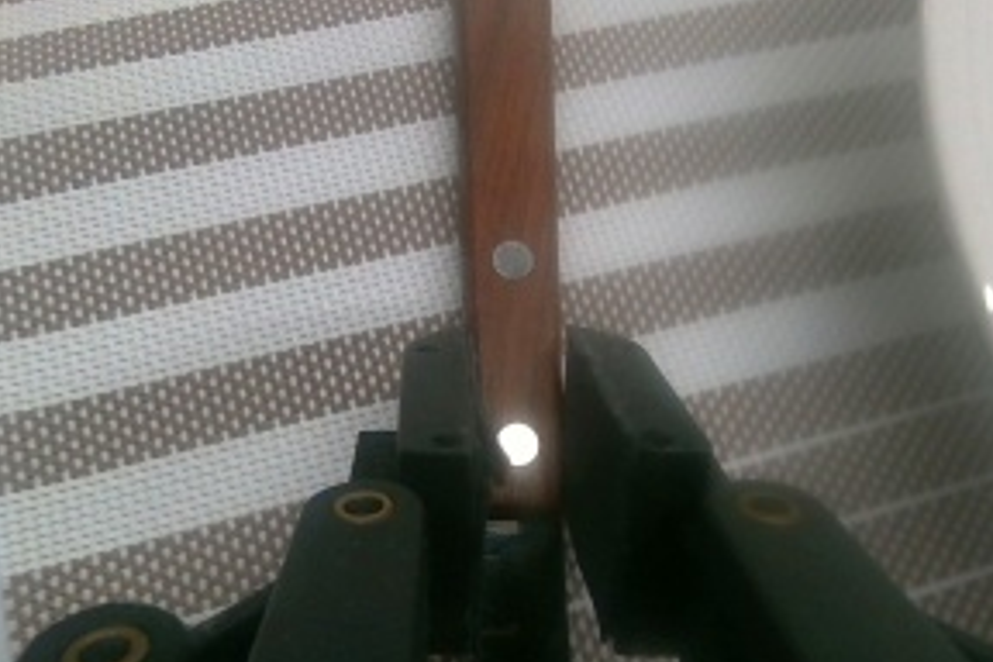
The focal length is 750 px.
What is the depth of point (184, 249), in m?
0.117
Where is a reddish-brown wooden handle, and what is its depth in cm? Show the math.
Position in the image: (508, 184)
Opposite edges: (463, 245), (556, 242)
Size in the image = √((556 − 463)² + (245 − 242)²) = 93 px
True size ≈ 1.3 cm
Distance from the camera = focal length × true size ÷ size in the image = 750 × 1.3 ÷ 93 = 10.5 cm
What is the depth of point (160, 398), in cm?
11.0
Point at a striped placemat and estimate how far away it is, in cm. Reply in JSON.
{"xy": [201, 129], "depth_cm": 12.3}
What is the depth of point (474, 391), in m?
0.089
